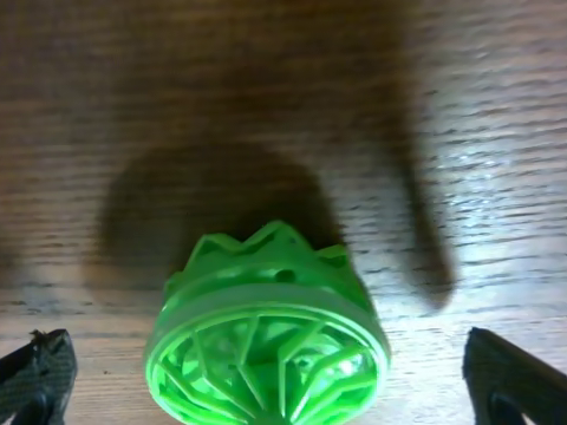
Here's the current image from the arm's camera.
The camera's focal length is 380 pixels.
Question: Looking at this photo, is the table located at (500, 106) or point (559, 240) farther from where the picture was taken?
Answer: Point (559, 240)

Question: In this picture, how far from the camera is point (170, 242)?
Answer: 89 millimeters

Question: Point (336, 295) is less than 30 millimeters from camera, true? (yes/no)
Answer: No

